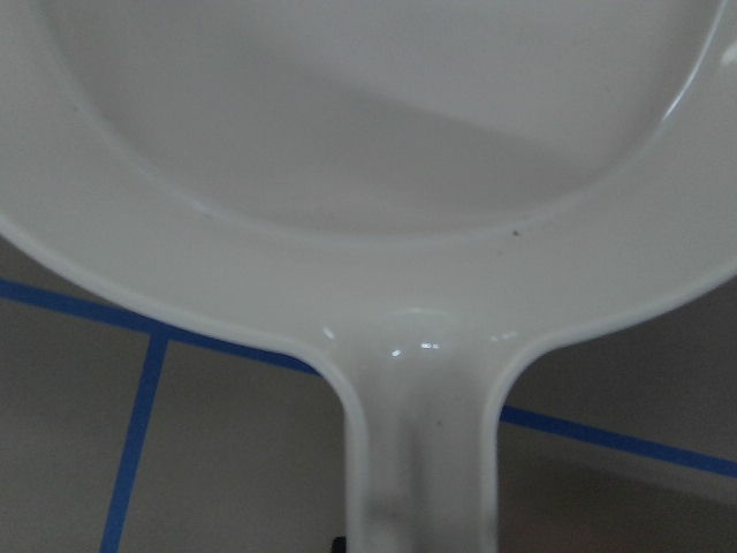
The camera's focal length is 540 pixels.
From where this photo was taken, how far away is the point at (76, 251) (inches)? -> 5.8
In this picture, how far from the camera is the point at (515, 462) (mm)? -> 332
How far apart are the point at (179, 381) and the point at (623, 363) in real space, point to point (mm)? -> 268
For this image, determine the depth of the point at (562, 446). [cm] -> 33.3
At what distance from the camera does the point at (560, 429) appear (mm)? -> 332
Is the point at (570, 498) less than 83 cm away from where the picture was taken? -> Yep.
